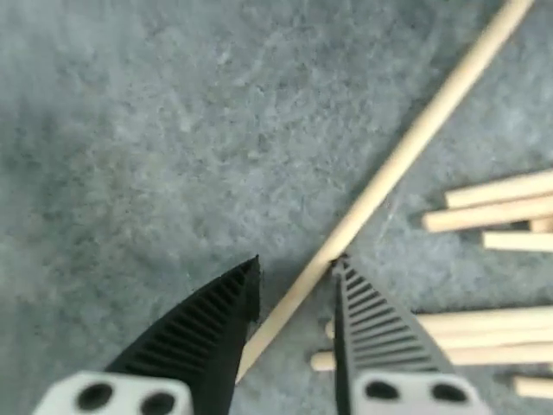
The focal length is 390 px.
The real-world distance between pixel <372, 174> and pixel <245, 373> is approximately 84 mm.
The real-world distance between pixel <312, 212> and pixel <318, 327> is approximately 40 mm.
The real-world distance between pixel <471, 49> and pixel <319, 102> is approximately 39 mm.
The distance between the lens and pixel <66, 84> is 122 mm.
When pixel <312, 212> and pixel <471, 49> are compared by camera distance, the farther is pixel <312, 212>.
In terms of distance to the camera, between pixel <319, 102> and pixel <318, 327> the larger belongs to pixel <318, 327>.
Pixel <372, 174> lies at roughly 110 mm from the camera.
